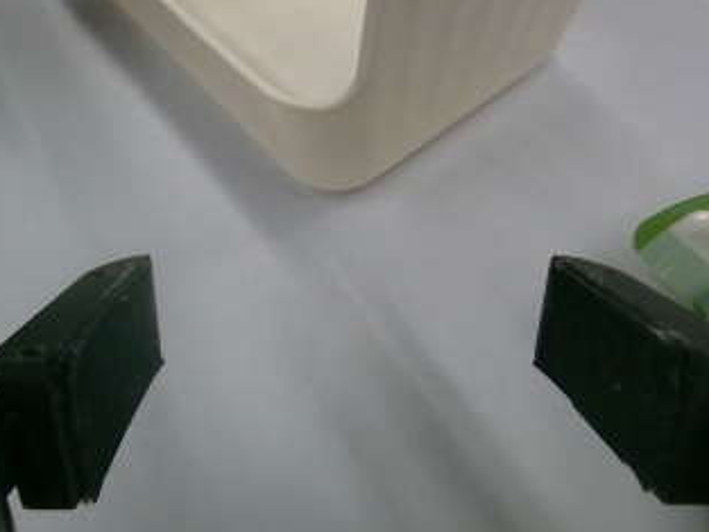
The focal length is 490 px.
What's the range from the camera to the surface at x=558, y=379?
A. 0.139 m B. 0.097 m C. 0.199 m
B
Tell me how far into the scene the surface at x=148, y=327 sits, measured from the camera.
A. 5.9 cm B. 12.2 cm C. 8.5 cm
C
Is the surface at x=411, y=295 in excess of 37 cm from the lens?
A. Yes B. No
B
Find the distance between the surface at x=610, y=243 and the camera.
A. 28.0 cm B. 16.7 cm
B
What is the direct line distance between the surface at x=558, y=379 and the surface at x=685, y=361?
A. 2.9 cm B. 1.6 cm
A
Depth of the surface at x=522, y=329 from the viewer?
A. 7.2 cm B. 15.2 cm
B
